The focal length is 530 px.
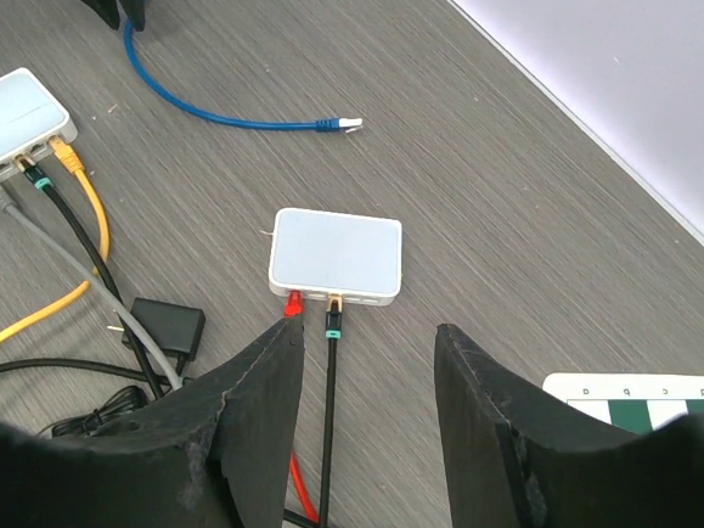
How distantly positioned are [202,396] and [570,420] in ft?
0.196

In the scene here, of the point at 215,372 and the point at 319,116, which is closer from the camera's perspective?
the point at 215,372

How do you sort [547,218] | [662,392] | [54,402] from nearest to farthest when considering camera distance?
1. [54,402]
2. [662,392]
3. [547,218]

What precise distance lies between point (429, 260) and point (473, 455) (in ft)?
1.233

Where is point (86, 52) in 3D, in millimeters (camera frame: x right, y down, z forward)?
(-243, -194, 493)

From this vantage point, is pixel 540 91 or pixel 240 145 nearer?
pixel 240 145

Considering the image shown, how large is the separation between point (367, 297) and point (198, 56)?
0.290 m

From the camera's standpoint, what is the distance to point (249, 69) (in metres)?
0.511

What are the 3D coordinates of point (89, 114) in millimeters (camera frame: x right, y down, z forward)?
(-229, -130, 468)

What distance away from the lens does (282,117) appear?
19.49 inches

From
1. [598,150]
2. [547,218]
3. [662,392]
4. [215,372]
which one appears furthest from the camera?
[598,150]

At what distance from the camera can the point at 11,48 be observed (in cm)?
48.3

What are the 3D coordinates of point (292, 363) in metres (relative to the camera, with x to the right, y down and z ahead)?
(-0.015, 0.025, 0.132)

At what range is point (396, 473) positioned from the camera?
385 mm

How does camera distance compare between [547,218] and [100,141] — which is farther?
[547,218]

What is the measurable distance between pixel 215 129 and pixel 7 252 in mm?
193

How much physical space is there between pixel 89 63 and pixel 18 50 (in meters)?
0.061

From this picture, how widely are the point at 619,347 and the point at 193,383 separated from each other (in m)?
0.444

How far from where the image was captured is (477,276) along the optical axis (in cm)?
45.8

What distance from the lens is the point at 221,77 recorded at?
503 mm

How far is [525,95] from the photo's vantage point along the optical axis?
0.548 meters

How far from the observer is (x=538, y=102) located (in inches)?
21.52

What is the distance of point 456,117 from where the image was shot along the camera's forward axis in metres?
0.524
